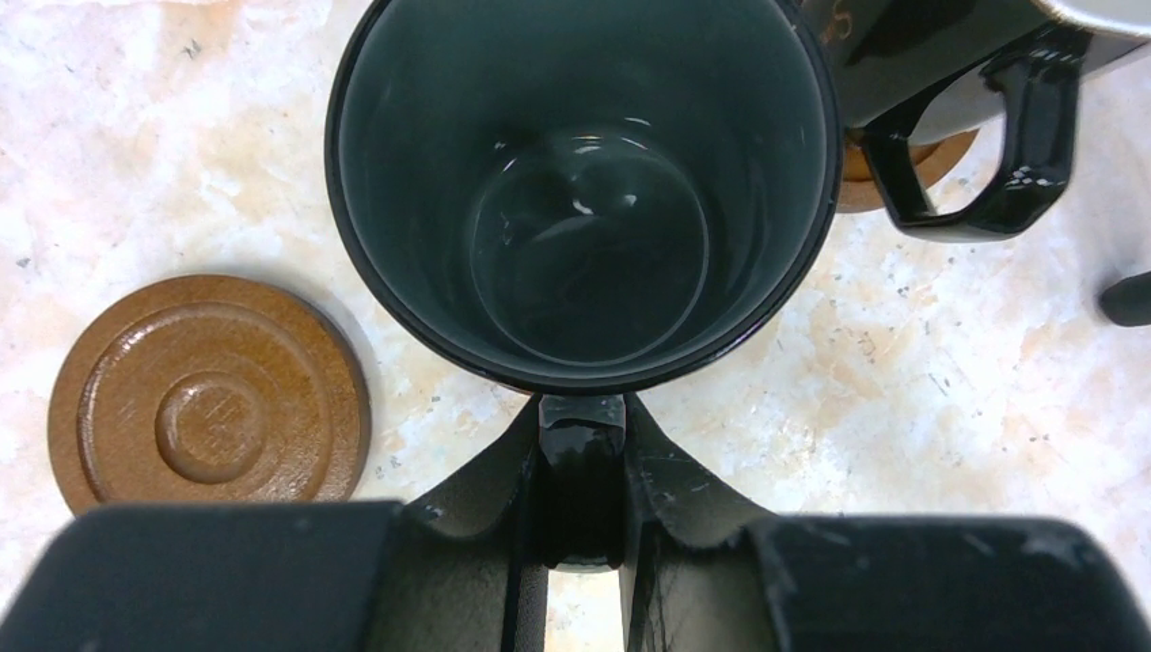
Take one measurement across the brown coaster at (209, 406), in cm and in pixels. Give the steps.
Actual size ~ 10.8 cm
Edge pixels: (51, 398), (364, 383)
Size in pixels = sqrt((364 - 51)**2 + (398 - 383)**2) = 313 px
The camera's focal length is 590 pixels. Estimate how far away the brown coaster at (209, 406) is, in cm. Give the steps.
Depth = focal length * actual size / size in pixels = 590 * 10.8 / 313 = 20.4 cm
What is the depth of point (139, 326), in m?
0.205
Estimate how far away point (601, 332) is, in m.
0.163
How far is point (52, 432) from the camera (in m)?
0.204
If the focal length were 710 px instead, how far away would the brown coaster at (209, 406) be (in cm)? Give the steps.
Depth = focal length * actual size / size in pixels = 710 * 10.8 / 313 = 24.5 cm
